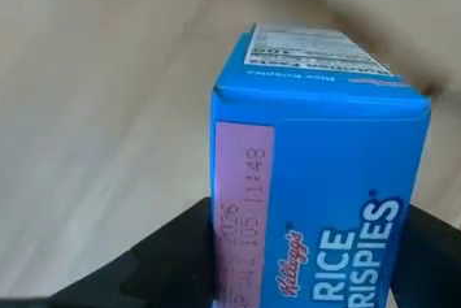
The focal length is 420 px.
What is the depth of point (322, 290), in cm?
9.4
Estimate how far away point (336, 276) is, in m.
0.092
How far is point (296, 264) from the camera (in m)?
0.091
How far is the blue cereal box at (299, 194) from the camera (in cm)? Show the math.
Physical size: about 4.0 cm
Edges: (211, 190), (408, 201)
Size in the image = sqrt((408 - 211)^2 + (201 - 190)^2) = 197 px
Depth = focal length * physical size / size in the image = 420 * 4.0 / 197 = 8.5 cm
